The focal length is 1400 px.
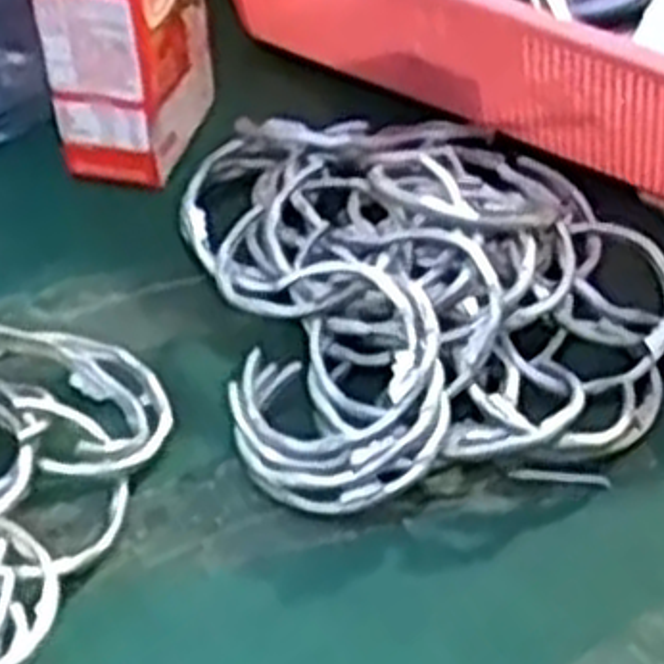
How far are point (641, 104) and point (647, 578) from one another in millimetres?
186

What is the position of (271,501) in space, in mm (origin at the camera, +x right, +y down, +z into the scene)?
(-19, 53, 442)

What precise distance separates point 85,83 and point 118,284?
78mm

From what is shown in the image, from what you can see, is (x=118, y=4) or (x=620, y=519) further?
(x=118, y=4)

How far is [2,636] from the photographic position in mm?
396

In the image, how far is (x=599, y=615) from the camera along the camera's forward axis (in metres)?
0.411

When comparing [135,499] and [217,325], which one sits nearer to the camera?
[135,499]

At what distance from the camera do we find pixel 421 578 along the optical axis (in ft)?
1.374

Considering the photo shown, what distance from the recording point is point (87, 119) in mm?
540

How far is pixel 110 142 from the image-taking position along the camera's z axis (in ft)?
1.780

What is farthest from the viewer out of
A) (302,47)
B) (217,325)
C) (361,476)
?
(302,47)

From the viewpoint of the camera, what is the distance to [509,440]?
43.0 centimetres

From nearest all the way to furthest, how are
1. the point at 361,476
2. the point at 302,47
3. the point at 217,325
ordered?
the point at 361,476 < the point at 217,325 < the point at 302,47

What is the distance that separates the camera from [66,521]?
43.8 centimetres

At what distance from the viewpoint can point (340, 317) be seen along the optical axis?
1.531 feet

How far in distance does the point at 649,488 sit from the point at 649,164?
0.147 metres

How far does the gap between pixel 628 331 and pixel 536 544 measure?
8.9 centimetres

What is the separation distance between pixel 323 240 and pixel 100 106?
0.343 ft

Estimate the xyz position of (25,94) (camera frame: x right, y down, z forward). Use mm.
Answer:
(-125, -97, 586)

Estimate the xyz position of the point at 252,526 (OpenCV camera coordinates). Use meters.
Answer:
(-0.024, 0.060, 0.437)

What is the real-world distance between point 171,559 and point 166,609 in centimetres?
1.8

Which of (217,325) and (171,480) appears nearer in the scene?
(171,480)

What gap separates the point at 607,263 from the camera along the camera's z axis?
50.6cm
